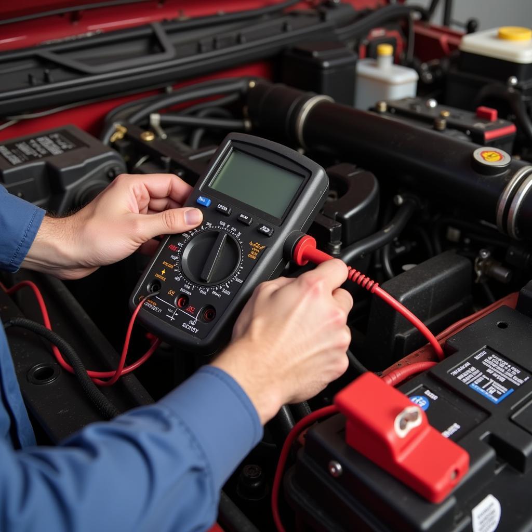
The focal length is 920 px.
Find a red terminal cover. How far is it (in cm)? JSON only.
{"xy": [400, 438], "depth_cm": 60.0}
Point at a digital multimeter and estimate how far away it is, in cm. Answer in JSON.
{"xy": [228, 241], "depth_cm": 76.4}
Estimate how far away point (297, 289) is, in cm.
68.7
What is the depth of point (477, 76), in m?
1.130
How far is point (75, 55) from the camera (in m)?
1.070
